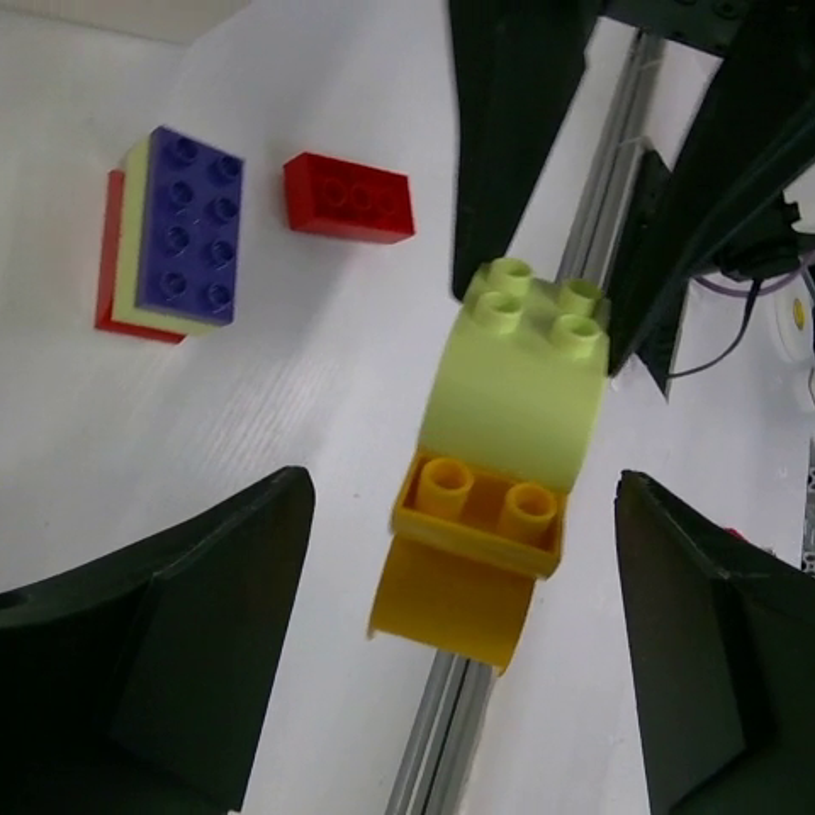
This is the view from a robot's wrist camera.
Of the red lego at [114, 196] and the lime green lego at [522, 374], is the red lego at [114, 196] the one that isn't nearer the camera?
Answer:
Yes
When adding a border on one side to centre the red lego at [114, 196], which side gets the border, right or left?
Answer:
Left
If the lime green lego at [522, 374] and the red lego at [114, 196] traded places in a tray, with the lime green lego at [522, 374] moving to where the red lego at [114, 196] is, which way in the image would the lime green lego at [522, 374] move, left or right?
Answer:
Left
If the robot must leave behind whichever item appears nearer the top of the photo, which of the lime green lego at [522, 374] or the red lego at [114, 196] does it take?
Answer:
The lime green lego
